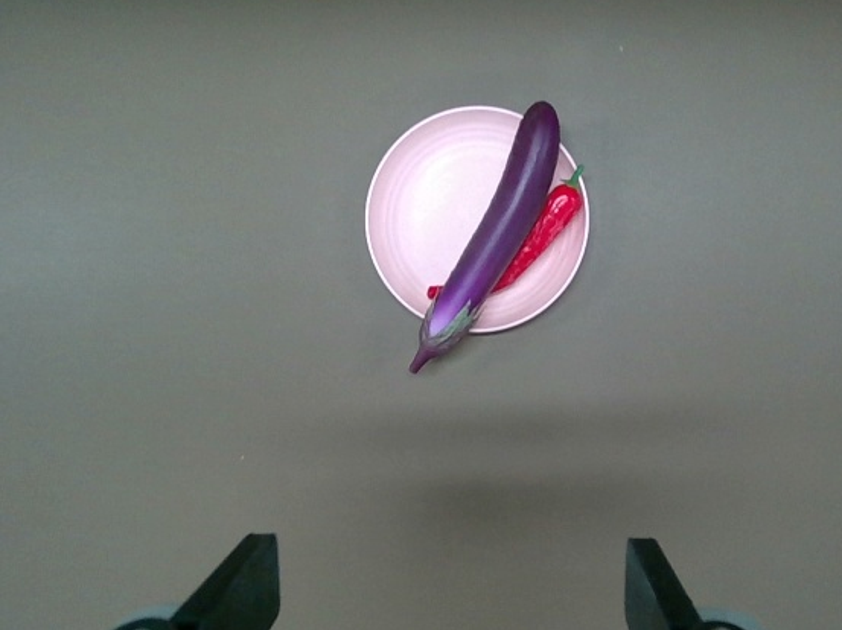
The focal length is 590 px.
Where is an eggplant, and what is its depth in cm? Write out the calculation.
Pixel: (519, 198)
Edge pixels: (437, 357), (556, 114)
Size in the image = sqrt((556 - 437)^2 + (357 - 114)^2) = 271 px
True size: about 22.7 cm
Distance from the camera = focal length * true size / size in the image = 590 * 22.7 / 271 = 49.4 cm
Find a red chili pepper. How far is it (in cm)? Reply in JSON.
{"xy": [564, 204], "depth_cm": 51.0}
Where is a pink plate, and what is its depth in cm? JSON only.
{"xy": [434, 181], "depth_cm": 53.1}
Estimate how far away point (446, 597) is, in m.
0.568
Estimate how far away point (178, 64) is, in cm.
53.8
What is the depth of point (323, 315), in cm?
55.2
